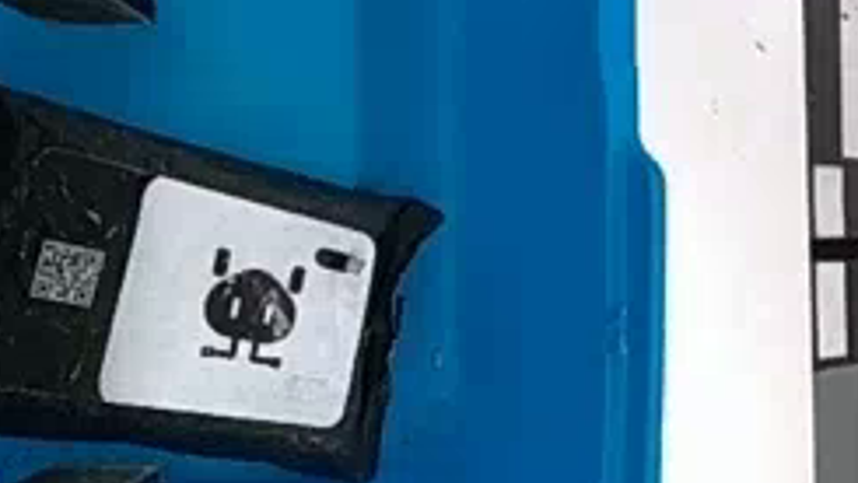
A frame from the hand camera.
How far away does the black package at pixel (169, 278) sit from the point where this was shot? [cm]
Roughly 18.7 centimeters.
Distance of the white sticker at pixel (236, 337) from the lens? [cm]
That's 19.8 centimeters.
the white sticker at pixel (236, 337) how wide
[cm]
It's about 6.7 centimeters across.
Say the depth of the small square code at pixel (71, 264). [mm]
Depth: 173 millimeters.
